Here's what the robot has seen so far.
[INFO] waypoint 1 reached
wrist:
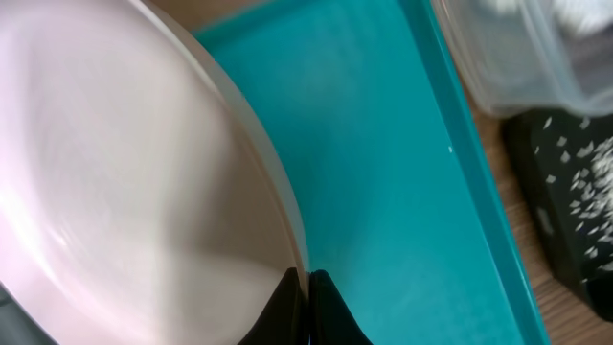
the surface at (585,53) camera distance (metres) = 0.240
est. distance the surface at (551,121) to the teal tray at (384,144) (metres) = 0.141
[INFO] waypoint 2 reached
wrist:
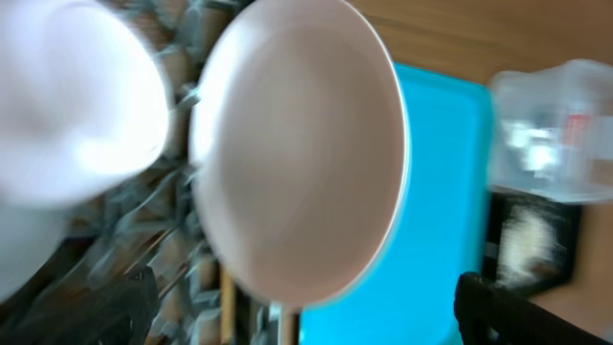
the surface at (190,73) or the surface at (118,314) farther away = surface at (190,73)
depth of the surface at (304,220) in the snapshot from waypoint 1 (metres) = 0.268
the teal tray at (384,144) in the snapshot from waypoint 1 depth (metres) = 0.259
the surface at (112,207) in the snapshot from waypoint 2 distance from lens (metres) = 0.247
